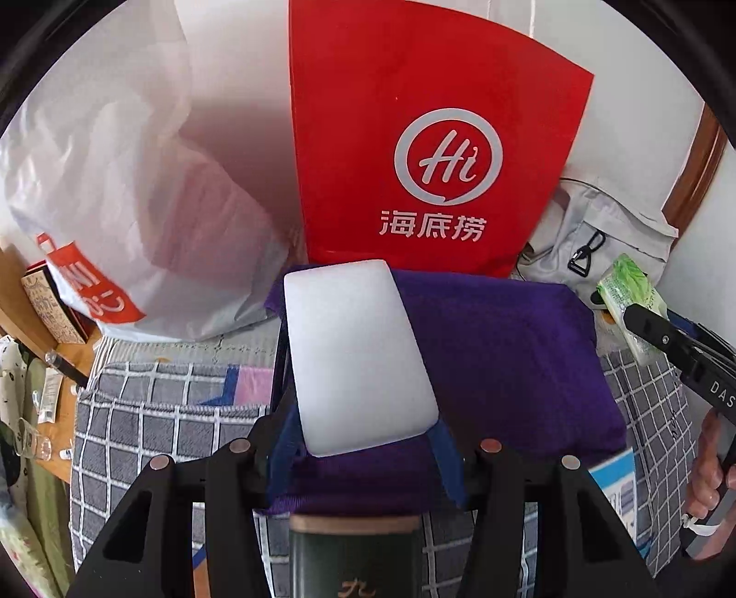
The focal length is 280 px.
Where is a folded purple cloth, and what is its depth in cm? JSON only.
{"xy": [506, 350], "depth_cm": 26.6}
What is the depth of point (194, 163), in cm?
14.1
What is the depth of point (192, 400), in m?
0.22
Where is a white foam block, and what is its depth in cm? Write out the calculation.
Position in the image: (356, 357)
Edges: (292, 368), (417, 345)
Apparent size = sqrt((417 - 292)**2 + (368 - 345)**2) = 127 px
Real size ~ 4.8 cm
Distance = focal length * real size / apparent size = 280 * 4.8 / 127 = 10.6 cm
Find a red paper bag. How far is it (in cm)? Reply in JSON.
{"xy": [423, 138], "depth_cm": 16.4}
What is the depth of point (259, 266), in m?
0.24
